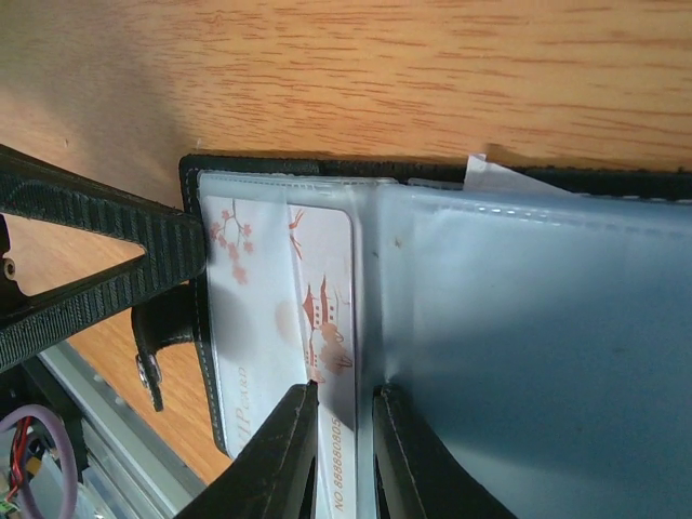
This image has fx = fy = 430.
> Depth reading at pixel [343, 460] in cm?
about 10.2 cm
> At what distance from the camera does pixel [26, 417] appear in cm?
about 29.3 cm
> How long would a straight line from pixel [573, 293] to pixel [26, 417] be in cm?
about 36.2 cm
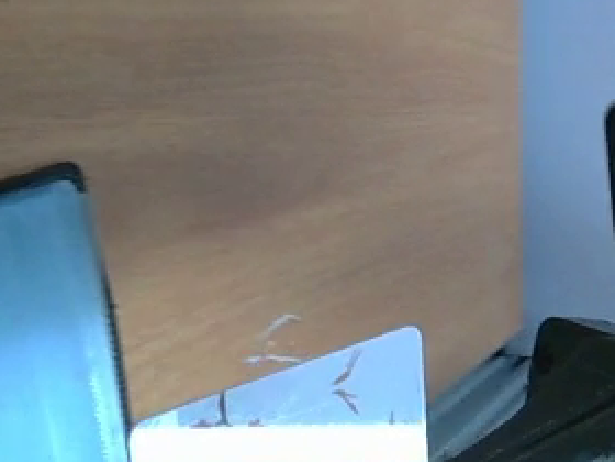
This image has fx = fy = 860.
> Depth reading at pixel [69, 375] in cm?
about 25.1 cm
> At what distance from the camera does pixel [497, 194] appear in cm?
about 62.8 cm
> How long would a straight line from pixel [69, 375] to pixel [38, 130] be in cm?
about 7.2 cm
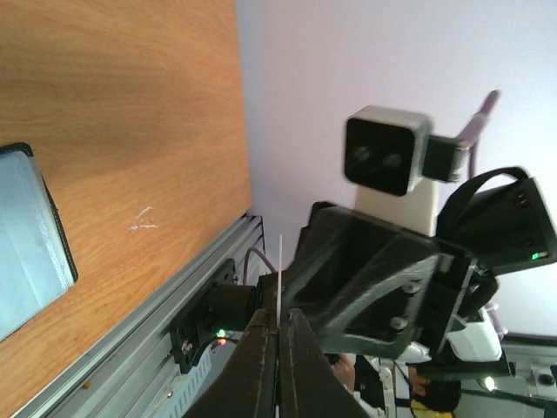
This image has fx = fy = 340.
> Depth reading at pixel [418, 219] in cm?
about 19.6 cm
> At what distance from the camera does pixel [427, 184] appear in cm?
about 18.6 cm
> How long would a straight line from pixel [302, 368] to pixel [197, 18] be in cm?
about 50.4 cm
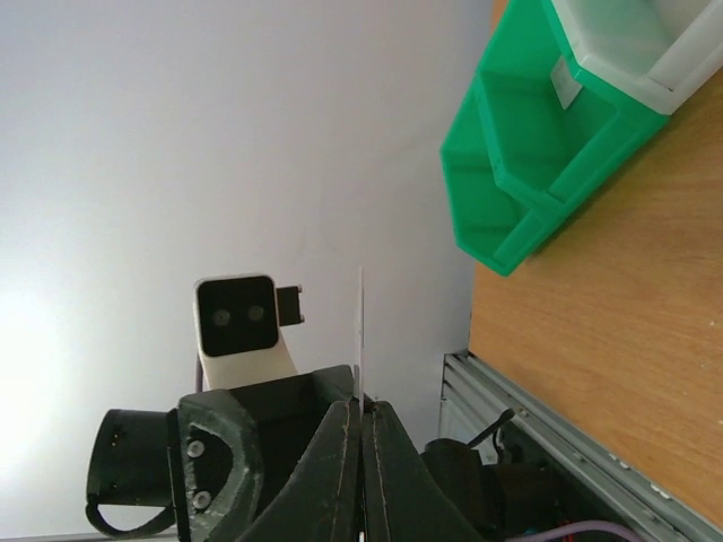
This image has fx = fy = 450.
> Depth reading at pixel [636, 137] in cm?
about 30.6 cm
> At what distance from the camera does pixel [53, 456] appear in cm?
about 63.9 cm
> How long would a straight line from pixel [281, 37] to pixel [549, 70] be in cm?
about 37.7 cm
